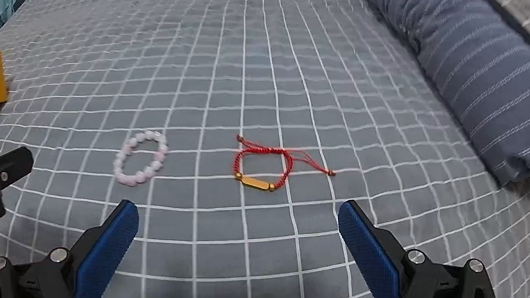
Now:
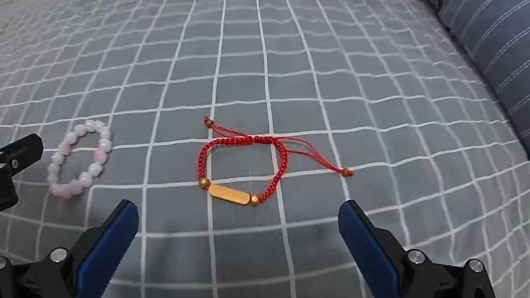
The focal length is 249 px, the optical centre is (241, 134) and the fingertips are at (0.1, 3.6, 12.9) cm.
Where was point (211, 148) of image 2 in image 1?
[242, 155]
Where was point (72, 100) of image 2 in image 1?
[127, 115]
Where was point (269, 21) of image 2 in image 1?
[279, 67]
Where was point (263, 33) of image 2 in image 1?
[275, 77]
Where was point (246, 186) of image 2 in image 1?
[266, 179]
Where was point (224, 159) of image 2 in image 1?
[251, 162]
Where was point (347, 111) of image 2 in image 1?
[334, 135]
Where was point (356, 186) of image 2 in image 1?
[338, 183]
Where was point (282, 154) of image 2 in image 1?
[289, 160]
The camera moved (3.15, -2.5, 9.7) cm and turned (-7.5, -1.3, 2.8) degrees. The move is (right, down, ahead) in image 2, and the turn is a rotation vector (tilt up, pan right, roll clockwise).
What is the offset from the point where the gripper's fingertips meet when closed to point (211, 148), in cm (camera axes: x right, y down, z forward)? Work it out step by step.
Match in image 1: (242, 155)
Lens distortion: small
Corrected for the turn = (242, 155) rotated by (7.5, 1.3, -2.8) degrees = (248, 122)
Disparity in x = 248 − 211 = 37 px
Pixels from centre = 248 − 241 = 7 px
Depth = (focal length × move right − pixels from centre × move ahead) / disparity = (249 × 3.15 − 7 × 9.7) / 37 = (784.35 − 67.9) / 37 = 716.45 / 37 = 19.4 cm
Right of the camera = (x − centre x) × depth / focal length = (211 − 241) × 19.4 / 249 = -2.3 cm
Down from the camera = (y − centre y) × depth / focal length = (148 − 134) × 19.4 / 249 = 1.1 cm
From the fingertips = (right, down, depth) − fingertips = (-2.3, 1.1, 19.4) − (0.1, 3.6, 12.9) = (-2.4, -2.5, 6.5) cm
Between the fingers? no
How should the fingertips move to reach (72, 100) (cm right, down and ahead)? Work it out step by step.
Match in image 1: (127, 115)
Lens distortion: too large to triangulate
Estimated depth ≈ 23.1 cm
Right of the camera ≈ -18.9 cm
Down from the camera ≈ -3.8 cm
From the fingertips = (right, down, depth) − fingertips = (-18.9, -3.8, 23.1) − (0.1, 3.6, 12.9) = (-19.0, -7.4, 10.2) cm
Between the fingers? no
